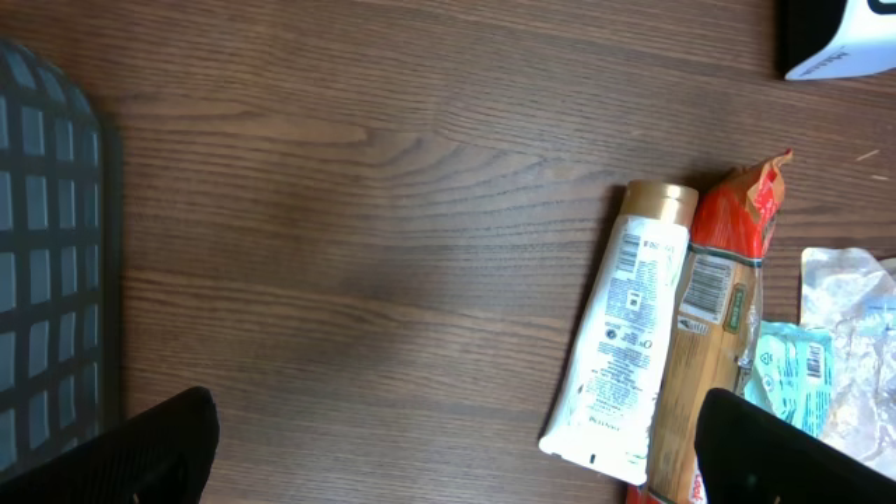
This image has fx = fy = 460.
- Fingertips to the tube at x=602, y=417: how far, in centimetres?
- I estimate 27 cm.
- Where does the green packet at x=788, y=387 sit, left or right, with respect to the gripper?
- That's right.
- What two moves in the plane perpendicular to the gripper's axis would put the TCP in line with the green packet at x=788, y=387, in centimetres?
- Move the gripper 25 cm right and 16 cm down.
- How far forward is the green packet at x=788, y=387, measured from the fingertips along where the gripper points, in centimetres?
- It's 19 cm.
